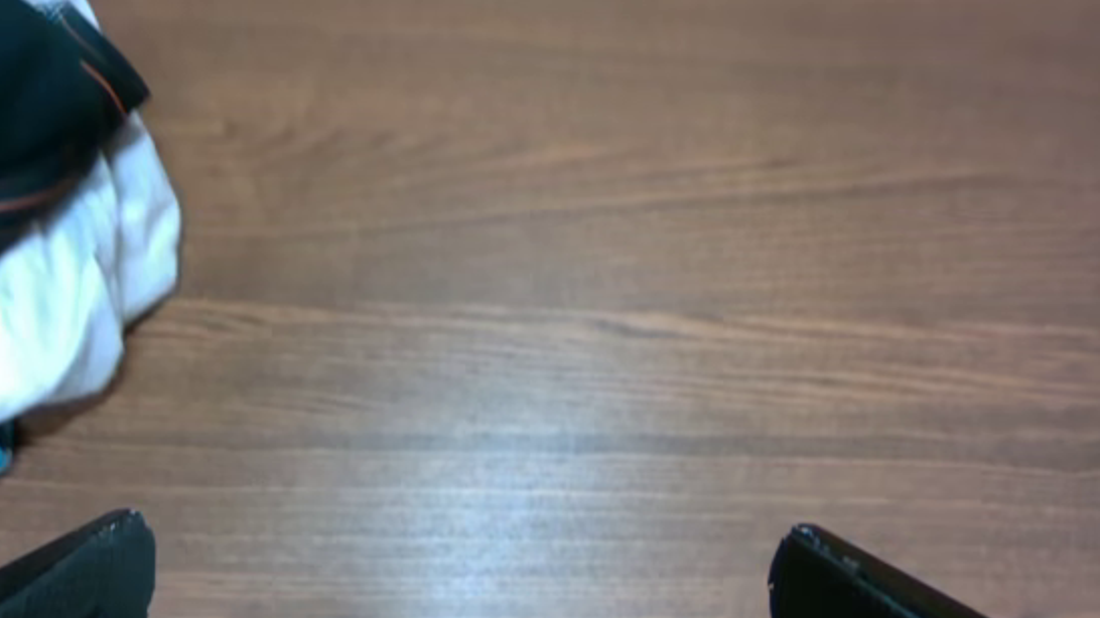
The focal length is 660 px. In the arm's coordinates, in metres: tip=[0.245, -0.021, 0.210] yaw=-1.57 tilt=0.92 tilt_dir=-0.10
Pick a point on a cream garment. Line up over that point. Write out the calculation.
Cream garment: at (11, 347)
Where the gripper would land: (394, 607)
Offset right in the image ~ -0.163 m
Offset up in the image ~ 0.091 m
Image right, in the arm's axes = (cos(yaw), sin(yaw)) = (cos(-1.57), sin(-1.57)) = (0.001, -1.000)
Image up, in the arm's axes = (-sin(yaw), cos(yaw)) = (1.000, 0.001)
Move = offset right * image right + offset up * image up = -0.163 * (0.001, -1.000) + 0.091 * (1.000, 0.001) = (0.091, 0.163) m
Target = tip + move = (0.245, -0.021) + (0.091, 0.163) = (0.336, 0.142) m
Distance to move = sqrt(0.091**2 + 0.163**2) = 0.187 m
Lined up to begin with (within 0.02 m)? 0.187 >= 0.02, so no
